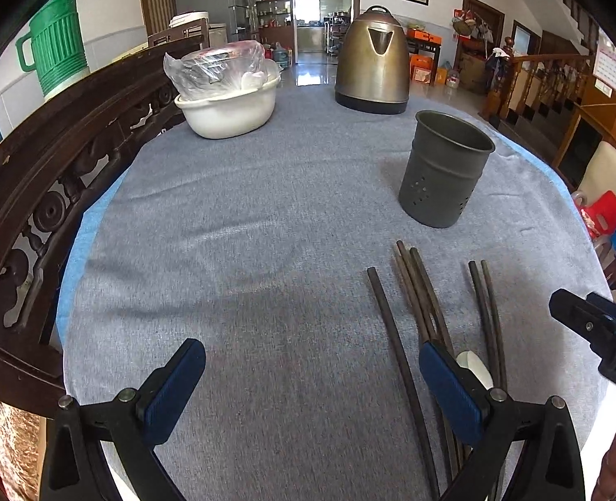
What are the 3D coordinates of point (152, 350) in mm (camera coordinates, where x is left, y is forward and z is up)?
(125, 161, -77)

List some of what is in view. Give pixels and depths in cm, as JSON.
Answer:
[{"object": "bronze kettle", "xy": [373, 61], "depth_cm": 34.5}, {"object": "white basin", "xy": [229, 110], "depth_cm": 31.8}]

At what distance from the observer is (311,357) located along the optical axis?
162 mm

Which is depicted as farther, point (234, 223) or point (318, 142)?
point (318, 142)

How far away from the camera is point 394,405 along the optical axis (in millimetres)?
139

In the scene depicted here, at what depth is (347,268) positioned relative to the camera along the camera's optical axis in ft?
0.68

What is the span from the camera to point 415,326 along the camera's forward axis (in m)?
0.17

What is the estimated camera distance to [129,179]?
31.1cm

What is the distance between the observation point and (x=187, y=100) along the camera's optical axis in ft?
1.00

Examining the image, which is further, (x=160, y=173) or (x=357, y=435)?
(x=160, y=173)

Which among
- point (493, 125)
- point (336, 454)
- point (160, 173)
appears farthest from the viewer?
point (493, 125)

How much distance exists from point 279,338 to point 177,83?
0.39m

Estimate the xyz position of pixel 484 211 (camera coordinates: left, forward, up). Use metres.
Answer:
(-0.218, 0.255, 0.052)

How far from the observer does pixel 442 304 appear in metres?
0.18

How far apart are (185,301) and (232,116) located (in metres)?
0.28

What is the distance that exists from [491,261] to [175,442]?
0.32 m

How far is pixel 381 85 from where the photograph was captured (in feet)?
1.25

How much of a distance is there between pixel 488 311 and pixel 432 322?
0.205ft
